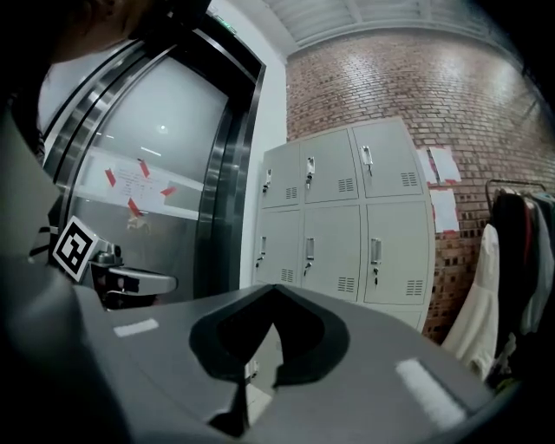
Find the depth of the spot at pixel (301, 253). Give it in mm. ~631 millimeters
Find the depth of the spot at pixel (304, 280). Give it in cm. ~59.6 centimeters
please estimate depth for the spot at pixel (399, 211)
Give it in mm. ~423 millimeters
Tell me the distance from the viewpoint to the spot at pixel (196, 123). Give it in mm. ~696 millimeters
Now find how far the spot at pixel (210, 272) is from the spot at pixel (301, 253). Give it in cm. ~57.0 centimeters
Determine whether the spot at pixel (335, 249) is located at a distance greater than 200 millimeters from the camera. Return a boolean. true
